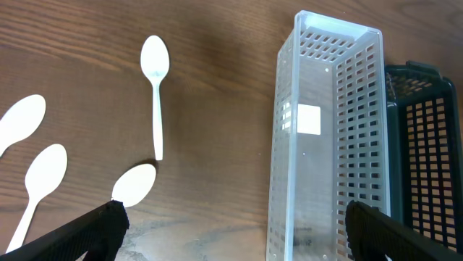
measured fingertip distance to the white plastic spoon located at (22, 119) ... 31.9 centimetres
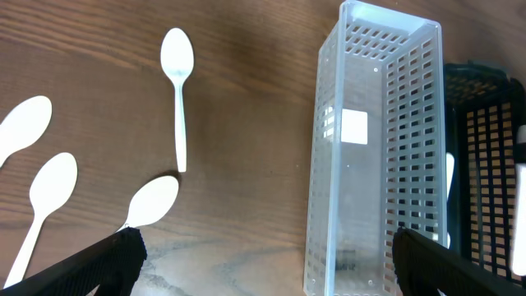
measured fingertip distance to the white plastic spoon located at (26, 122) ... 31.7 centimetres
